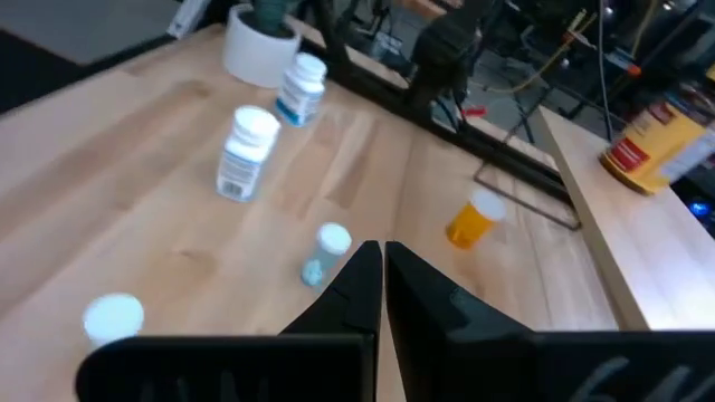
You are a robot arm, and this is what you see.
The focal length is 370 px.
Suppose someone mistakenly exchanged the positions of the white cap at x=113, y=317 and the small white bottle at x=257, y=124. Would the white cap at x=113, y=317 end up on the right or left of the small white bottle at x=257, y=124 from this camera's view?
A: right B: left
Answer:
A
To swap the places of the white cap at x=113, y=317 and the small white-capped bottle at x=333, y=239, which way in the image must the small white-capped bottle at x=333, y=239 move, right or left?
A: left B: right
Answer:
A
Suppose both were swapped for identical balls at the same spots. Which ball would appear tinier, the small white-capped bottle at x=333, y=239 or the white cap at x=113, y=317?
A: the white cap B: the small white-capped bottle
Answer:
B
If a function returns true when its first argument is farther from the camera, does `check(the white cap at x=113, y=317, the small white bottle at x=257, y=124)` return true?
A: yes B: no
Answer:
B
